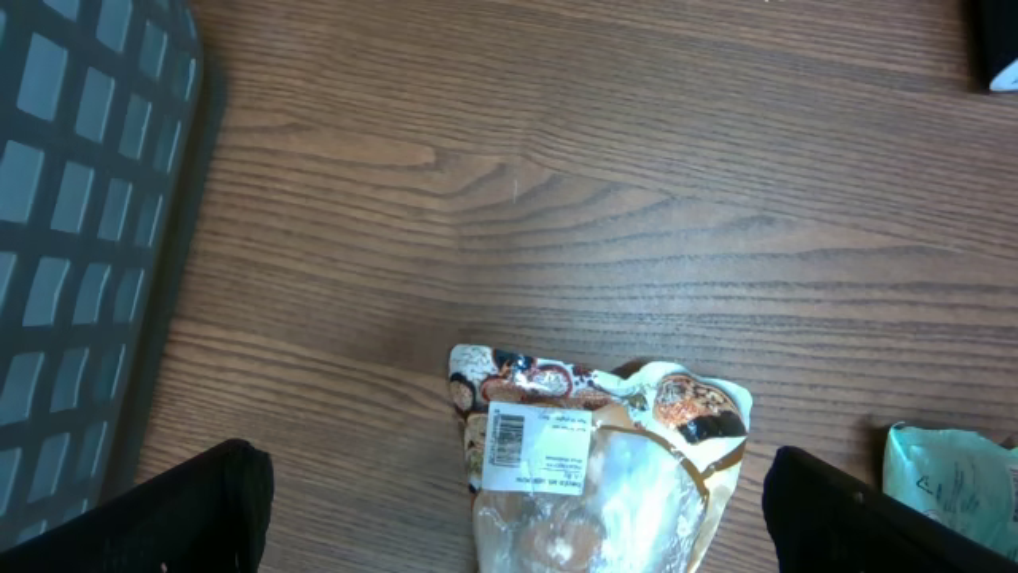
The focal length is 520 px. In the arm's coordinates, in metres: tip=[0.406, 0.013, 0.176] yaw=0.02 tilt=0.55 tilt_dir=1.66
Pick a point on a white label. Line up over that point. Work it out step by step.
White label: at (538, 436)
Going straight down, the gripper lands at: (522, 387)
Offset right in the image ≈ 0.009 m
Offset up in the image ≈ -0.021 m
Image right, in the arm's axes = (cos(yaw), sin(yaw)) = (cos(0.02), sin(0.02)) = (1.000, 0.020)
Image up, in the arm's axes = (-sin(yaw), cos(yaw)) = (-0.020, 1.000)
Move = offset right · image right + offset up · image up = 0.009 · (1.000, 0.020) + (-0.021) · (-0.020, 1.000) = (0.009, -0.021) m
Target = tip + move = (0.406, 0.013) + (0.009, -0.021) = (0.415, -0.008) m
Length of the move = √(0.009² + (-0.021)²) = 0.023 m
Lined up already (within 0.02 m)? 0.023 ≥ 0.02, so no
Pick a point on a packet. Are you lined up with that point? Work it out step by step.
Packet: at (602, 452)
Going straight down, the gripper lands at: (522, 387)
Offset right in the image ≈ 0.038 m
Offset up in the image ≈ -0.031 m
Image right, in the arm's axes = (cos(yaw), sin(yaw)) = (cos(0.02), sin(0.02)) = (1.000, 0.020)
Image up, in the arm's axes = (-sin(yaw), cos(yaw)) = (-0.020, 1.000)
Move = offset right · image right + offset up · image up = 0.038 · (1.000, 0.020) + (-0.031) · (-0.020, 1.000) = (0.039, -0.030) m
Target = tip + move = (0.406, 0.013) + (0.039, -0.030) = (0.445, -0.017) m
Length of the move = √(0.039² + (-0.030)²) = 0.049 m
Lined up (within 0.02 m)? 0.049 ≥ 0.02, so no
